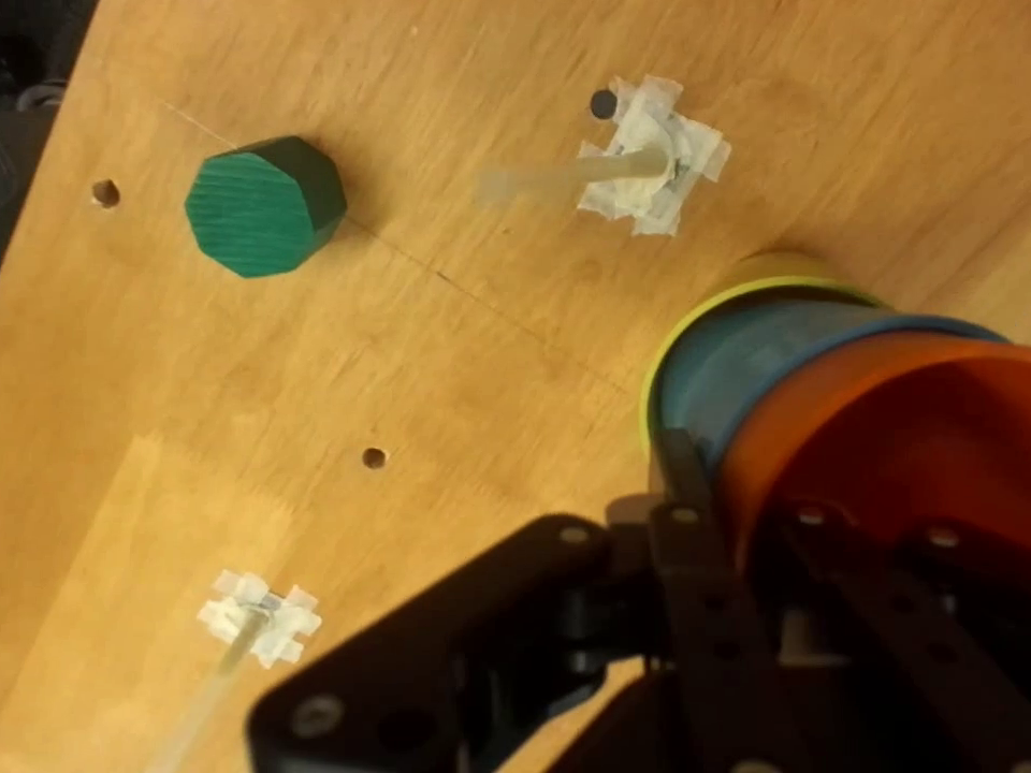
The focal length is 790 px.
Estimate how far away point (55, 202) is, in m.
0.28
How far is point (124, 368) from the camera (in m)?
0.30
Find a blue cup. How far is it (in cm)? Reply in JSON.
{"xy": [750, 338], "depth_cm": 17.9}
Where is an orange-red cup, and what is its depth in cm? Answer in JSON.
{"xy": [991, 452], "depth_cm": 18.0}
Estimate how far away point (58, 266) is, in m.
0.29
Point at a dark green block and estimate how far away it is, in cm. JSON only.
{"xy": [256, 209], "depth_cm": 23.6}
